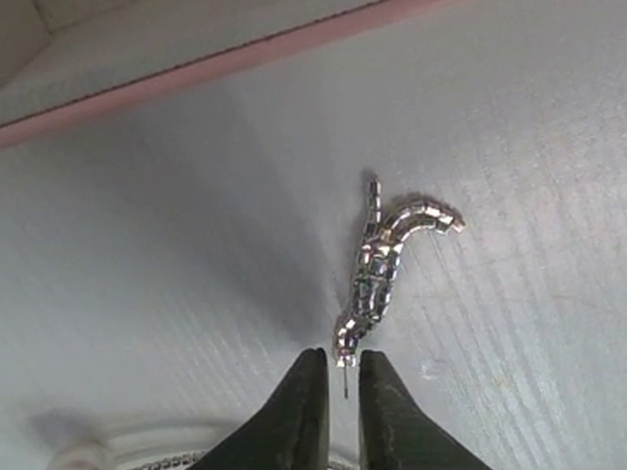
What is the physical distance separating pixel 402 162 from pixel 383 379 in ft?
0.127

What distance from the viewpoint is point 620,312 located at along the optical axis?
0.150 m

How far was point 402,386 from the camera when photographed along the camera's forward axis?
11.5 centimetres

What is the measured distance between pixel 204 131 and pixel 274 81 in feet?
0.050

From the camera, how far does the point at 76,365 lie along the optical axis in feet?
0.516

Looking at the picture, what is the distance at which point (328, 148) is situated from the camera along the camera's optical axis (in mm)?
131

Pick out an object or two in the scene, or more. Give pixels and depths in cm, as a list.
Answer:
- small pearl (78, 467): 16.8 cm
- pink compartment tray (130, 95): 9.5 cm
- small silver earring (386, 264): 14.3 cm

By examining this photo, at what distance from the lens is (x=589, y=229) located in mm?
139

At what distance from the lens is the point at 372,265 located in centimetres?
14.3

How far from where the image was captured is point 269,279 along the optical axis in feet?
0.477

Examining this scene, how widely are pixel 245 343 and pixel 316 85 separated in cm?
5.8

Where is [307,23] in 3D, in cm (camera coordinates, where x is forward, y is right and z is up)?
(9.0, -0.1, 2.5)

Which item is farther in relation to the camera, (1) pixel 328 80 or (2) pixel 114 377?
(2) pixel 114 377

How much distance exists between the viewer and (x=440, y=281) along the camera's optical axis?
14.6 cm

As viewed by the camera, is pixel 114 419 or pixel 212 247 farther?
pixel 114 419

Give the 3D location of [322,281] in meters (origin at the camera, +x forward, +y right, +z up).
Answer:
(0.146, 0.002, -0.009)

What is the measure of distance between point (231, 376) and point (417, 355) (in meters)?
0.040

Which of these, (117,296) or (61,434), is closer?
(117,296)
